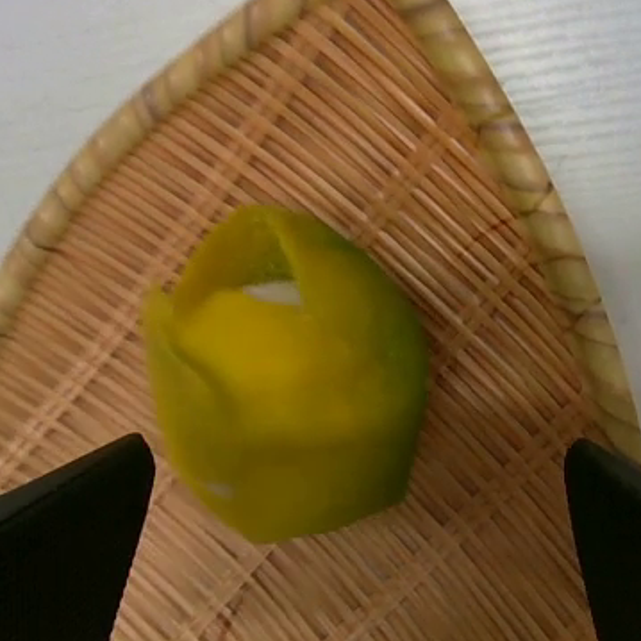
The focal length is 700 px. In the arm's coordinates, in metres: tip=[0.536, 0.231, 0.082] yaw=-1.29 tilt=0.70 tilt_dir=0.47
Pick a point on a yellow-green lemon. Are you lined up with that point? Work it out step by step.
Yellow-green lemon: at (288, 363)
Where the gripper would land, going straight down: (360, 444)
Offset right in the picture: about -0.016 m
Offset up in the picture: about 0.018 m
Picture right, in the arm's axes = (cos(yaw), sin(yaw)) = (cos(-1.29), sin(-1.29)) = (0.277, -0.961)
Picture up, in the arm's axes = (-sin(yaw), cos(yaw)) = (0.961, 0.277)
Move = offset right * picture right + offset up * picture up = -0.016 * (0.277, -0.961) + 0.018 * (0.961, 0.277) = (0.013, 0.020) m
New position = tip + move = (0.536, 0.231) + (0.013, 0.020) = (0.549, 0.251) m
Distance to move = sqrt(0.013^2 + 0.020^2) = 0.024 m
Lined up (within 0.02 m)? 0.024 >= 0.02, so no
